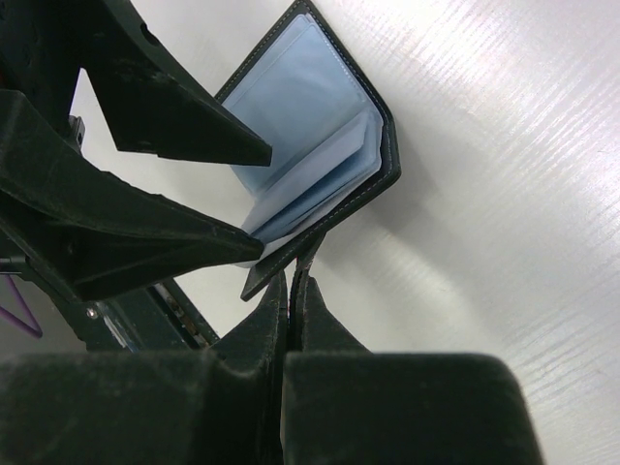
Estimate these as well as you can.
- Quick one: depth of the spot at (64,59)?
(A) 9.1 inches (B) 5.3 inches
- (B)
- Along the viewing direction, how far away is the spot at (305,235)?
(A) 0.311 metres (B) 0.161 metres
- (B)
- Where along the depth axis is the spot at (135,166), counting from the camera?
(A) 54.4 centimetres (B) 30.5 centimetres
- (B)
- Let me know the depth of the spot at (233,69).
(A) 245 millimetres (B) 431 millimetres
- (A)
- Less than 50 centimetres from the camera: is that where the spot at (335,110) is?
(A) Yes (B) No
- (A)
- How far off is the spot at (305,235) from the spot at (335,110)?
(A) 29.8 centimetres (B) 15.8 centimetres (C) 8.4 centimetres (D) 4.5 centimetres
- (C)
